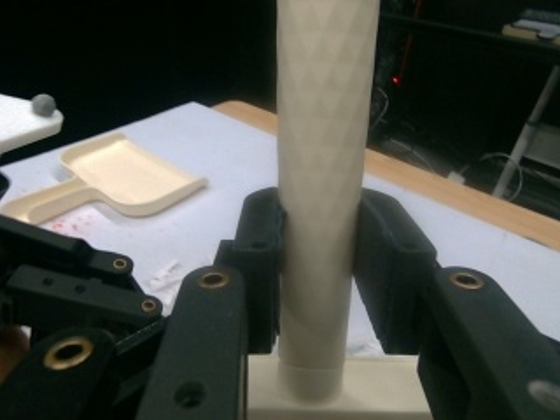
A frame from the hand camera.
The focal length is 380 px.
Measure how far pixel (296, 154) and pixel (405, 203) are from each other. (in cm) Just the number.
38.5

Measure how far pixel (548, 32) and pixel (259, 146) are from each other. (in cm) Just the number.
91.7

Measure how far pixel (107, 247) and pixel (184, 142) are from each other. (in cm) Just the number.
22.1

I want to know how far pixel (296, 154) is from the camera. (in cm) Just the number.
8.7

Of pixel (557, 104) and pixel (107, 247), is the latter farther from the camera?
No.

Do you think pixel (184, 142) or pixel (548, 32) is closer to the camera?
pixel (184, 142)

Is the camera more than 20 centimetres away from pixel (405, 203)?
Yes.

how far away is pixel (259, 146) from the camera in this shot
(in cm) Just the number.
54.1

